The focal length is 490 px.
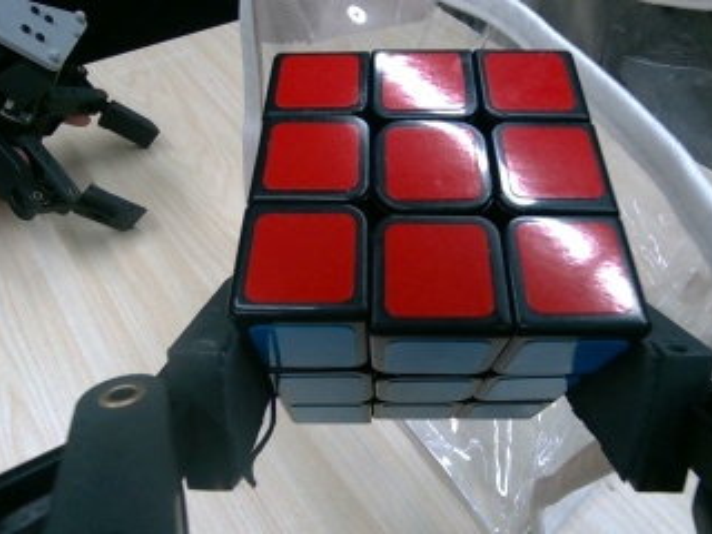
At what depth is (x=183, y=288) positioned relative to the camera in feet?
1.06

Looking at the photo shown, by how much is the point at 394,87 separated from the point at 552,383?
6.1cm

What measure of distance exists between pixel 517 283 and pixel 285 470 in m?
0.22

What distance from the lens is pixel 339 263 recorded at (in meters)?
0.07

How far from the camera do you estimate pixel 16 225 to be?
0.35m

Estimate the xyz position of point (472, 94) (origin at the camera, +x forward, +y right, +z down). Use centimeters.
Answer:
(8.6, 2.1, -3.1)

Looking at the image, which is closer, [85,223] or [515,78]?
[515,78]

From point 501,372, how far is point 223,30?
0.55m

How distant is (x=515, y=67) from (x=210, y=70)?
17.96 inches

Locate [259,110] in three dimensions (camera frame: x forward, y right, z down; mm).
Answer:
(248, -49, -80)

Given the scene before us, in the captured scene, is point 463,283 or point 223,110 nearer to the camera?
point 463,283

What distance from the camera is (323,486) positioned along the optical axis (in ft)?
0.82

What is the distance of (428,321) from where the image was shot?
6.8cm

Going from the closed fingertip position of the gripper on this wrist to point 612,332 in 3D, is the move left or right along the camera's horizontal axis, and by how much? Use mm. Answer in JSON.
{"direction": "right", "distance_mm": 23}

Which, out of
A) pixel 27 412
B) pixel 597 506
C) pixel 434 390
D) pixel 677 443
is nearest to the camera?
pixel 677 443

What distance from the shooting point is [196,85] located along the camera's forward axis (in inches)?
18.28

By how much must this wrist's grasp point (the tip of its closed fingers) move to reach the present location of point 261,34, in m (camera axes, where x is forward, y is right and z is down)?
(0.106, -0.056, -0.111)

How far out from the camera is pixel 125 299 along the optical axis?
1.041ft

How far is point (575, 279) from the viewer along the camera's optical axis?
70 mm

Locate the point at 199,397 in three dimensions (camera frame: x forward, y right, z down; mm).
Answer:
(68, -22, 18)

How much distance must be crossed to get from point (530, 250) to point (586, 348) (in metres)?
0.02

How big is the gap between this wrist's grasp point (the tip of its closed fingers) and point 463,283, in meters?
0.04

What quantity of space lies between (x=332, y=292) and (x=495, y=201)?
3.1 centimetres

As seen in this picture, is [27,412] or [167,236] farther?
[167,236]

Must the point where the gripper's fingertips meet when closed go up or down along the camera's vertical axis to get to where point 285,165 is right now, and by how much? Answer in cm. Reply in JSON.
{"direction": "up", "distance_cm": 2.3}

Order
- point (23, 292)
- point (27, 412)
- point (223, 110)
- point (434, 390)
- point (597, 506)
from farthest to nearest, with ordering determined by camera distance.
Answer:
point (223, 110) → point (23, 292) → point (27, 412) → point (597, 506) → point (434, 390)

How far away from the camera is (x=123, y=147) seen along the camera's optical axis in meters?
0.41
